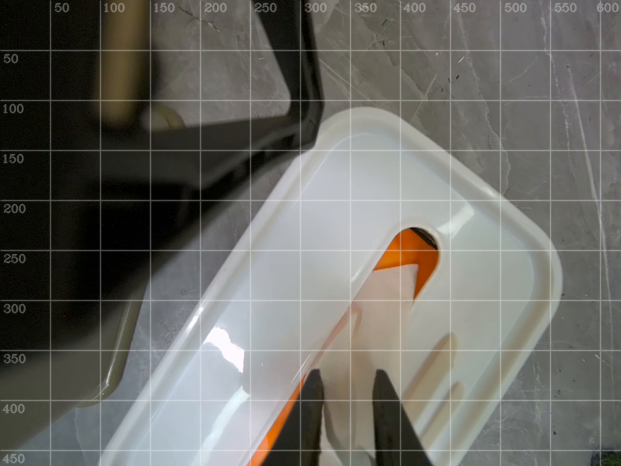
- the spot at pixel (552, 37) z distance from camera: 0.218 meters
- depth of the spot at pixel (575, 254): 0.223 meters
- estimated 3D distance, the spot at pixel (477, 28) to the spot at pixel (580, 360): 0.308 meters
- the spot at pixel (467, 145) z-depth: 0.212 meters
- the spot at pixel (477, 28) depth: 0.212 meters
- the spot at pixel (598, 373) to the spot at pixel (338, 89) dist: 0.356 meters
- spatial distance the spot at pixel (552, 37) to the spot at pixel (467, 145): 0.136 meters
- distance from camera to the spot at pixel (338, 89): 0.202 meters
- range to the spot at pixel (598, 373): 0.226 meters
